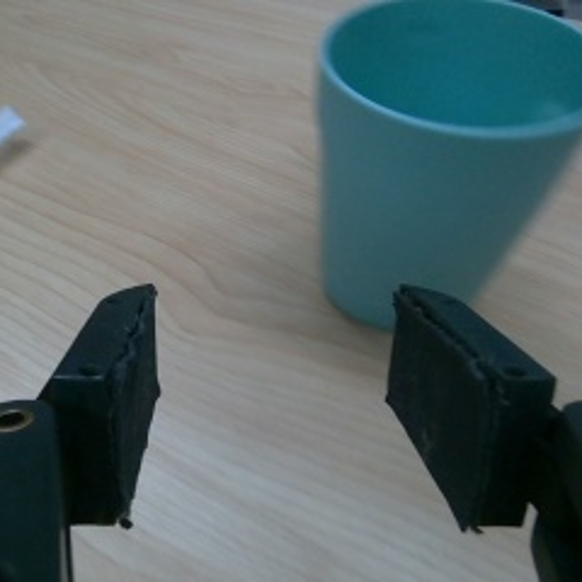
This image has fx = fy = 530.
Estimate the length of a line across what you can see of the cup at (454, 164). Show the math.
True size ≈ 7.0 cm
Opposite edges: (321, 164), (566, 164)
Size in the image = 566 − 321 = 245 px
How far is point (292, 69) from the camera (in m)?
0.353
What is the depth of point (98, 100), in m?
0.337
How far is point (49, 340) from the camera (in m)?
0.220
